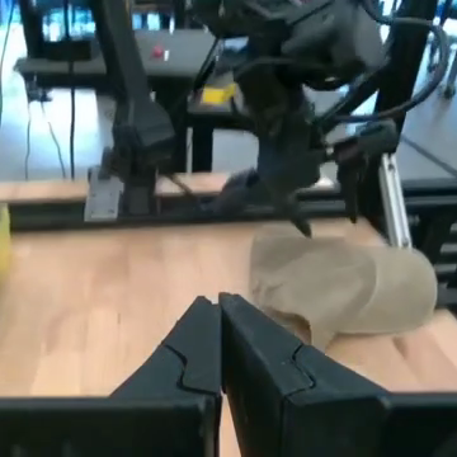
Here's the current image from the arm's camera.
1. What is the length of the hat at (334,286) at its widest or tallest, whichever is longer in mm? No need to be exact. Leave out the unit.
207
2. Depth reading at the hat at (334,286) in mm? No need to be exact. Leave out the unit.
448
